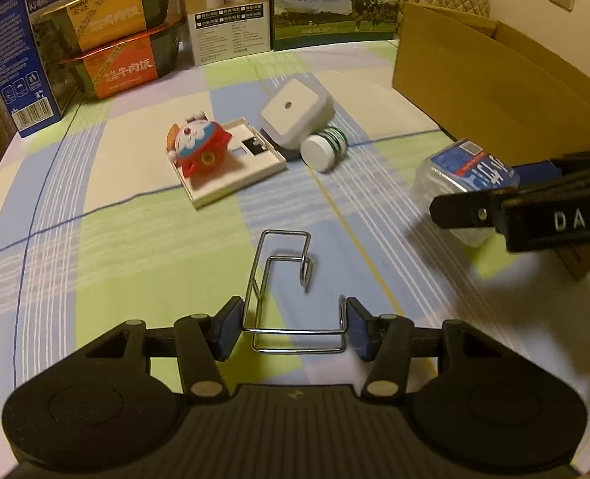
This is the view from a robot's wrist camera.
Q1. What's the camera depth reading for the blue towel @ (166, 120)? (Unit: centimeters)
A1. I'd need a view that shows the blue towel, and this one doesn't.

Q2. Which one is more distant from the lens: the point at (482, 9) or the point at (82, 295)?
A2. I'd go with the point at (482, 9).

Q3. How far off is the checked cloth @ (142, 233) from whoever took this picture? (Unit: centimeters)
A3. Around 21.5 centimetres.

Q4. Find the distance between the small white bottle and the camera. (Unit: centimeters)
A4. 23.9 centimetres.

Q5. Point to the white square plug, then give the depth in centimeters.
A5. (296, 112), 24.4 centimetres

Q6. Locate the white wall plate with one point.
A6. (238, 164)

